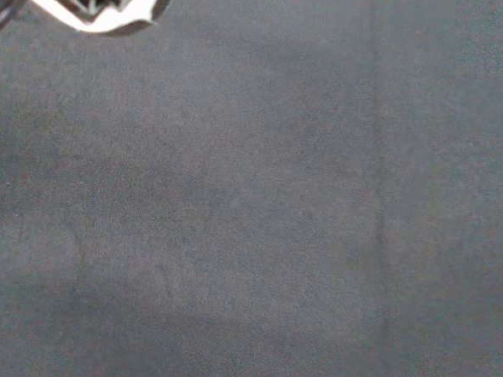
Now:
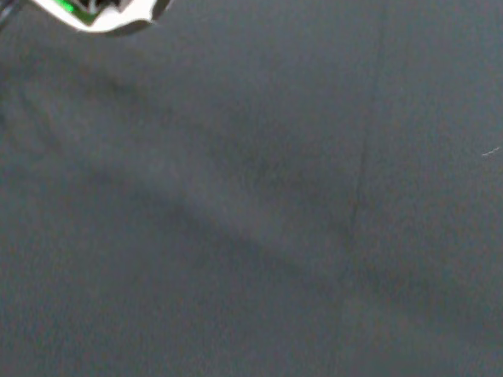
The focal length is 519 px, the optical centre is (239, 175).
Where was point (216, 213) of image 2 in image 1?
[146, 295]
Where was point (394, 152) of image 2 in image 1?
[423, 127]
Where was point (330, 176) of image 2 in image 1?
[328, 187]
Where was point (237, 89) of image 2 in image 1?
[162, 105]
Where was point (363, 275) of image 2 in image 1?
[418, 330]
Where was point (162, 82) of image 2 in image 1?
[43, 123]
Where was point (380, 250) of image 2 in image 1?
[438, 280]
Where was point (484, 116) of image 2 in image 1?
out of view
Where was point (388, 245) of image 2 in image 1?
[449, 268]
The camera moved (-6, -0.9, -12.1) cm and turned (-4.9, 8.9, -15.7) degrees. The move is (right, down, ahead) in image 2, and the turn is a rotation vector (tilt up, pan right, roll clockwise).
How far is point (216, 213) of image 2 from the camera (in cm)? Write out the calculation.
In image 1: (146, 295)
Lens distortion: small
Without the rotation = (146, 295) rotated by (4.9, -8.9, 15.7) degrees = (38, 212)
Shift in x = 38 − 216 = -178 px
Pixels from centre = 38 − 239 = -201 px
Depth = (focal length × move right − pixels from centre × move ahead) / shift = (519 × (-6) − (-201) × (-12.1)) / (-178) = (-3114 − 2432.1) / (-178) = -5546.1 / (-178) = 31.2 cm
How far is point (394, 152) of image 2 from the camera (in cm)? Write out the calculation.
In image 1: (423, 127)
Lens distortion: small
Without the rotation = (423, 127) rotated by (4.9, -8.9, 15.7) degrees = (350, 125)
Shift in x = 350 − 394 = -44 px
Pixels from centre = 350 − 239 = 111 px
Depth = (focal length × move right − pixels from centre × move ahead) / shift = (519 × (-6) − 111 × (-12.1)) / (-44) = (-3114 − (-1343.1)) / (-44) = -1770.9 / (-44) = 40.2 cm
